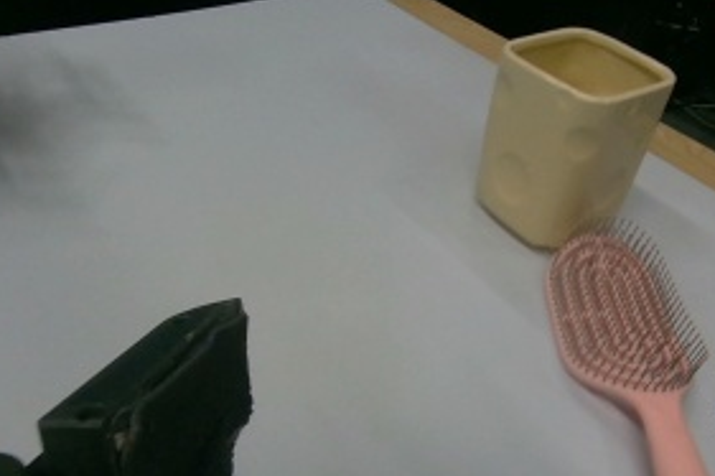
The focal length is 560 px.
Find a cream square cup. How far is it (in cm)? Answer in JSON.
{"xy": [573, 133], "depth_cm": 29.5}
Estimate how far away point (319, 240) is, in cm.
34.8
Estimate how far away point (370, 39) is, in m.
0.56
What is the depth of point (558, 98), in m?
0.29
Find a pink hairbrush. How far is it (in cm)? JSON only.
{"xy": [639, 375], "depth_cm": 27.8}
